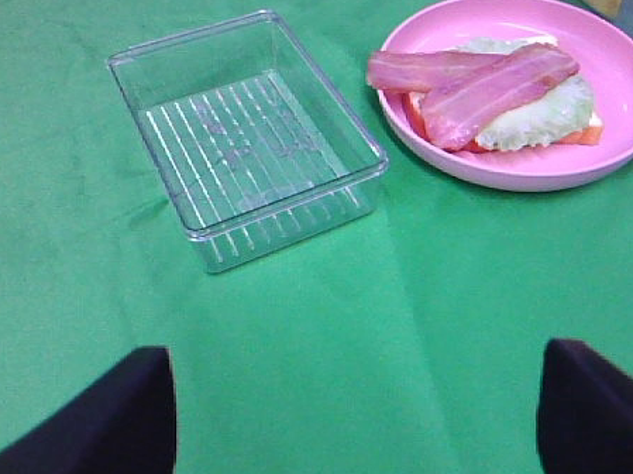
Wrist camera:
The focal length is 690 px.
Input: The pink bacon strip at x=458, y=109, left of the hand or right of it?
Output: My answer: right.
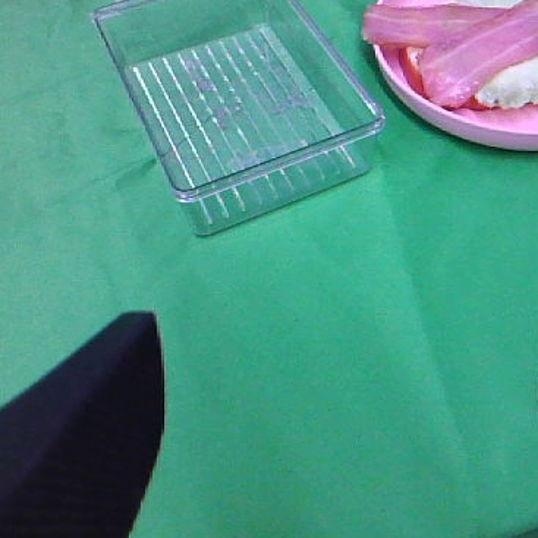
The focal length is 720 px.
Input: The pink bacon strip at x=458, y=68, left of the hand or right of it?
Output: My answer: right.
